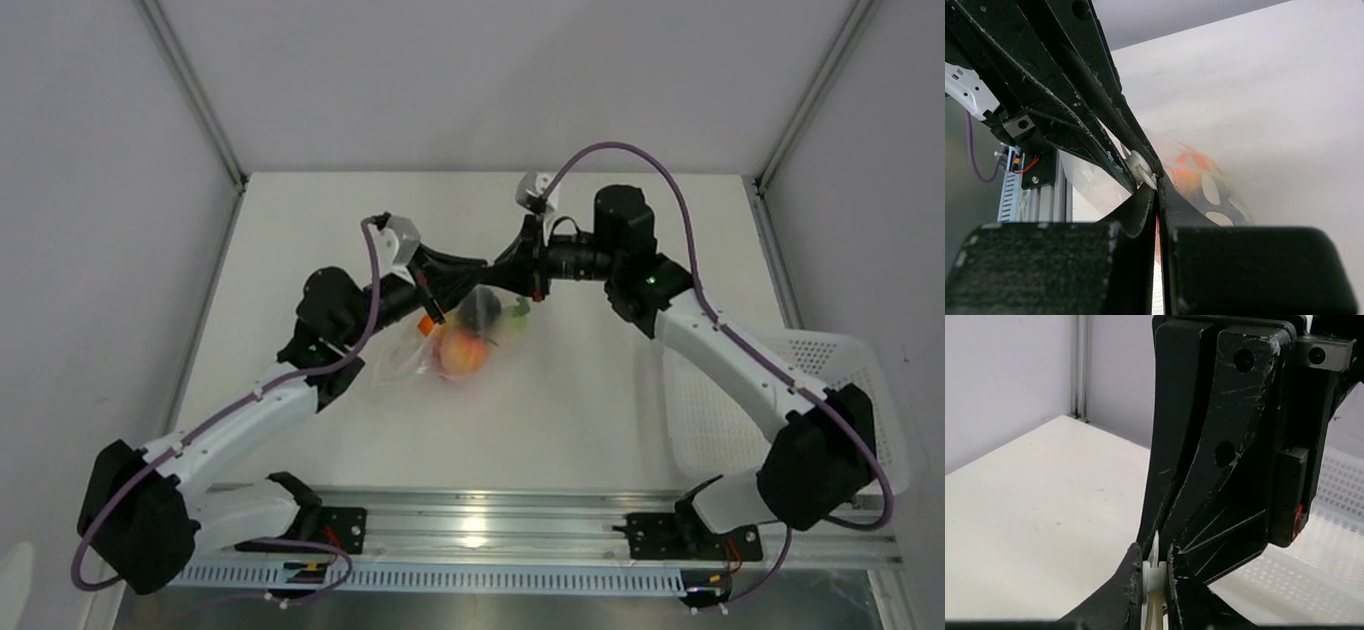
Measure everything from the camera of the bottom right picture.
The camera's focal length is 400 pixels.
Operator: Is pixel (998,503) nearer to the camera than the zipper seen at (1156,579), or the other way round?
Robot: The zipper seen at (1156,579)
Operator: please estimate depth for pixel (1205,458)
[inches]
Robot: ~6.3 in
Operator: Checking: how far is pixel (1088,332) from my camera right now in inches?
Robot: ~34.8 in
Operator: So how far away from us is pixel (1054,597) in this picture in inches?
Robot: ~20.0 in
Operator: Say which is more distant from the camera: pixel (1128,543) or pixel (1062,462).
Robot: Pixel (1062,462)
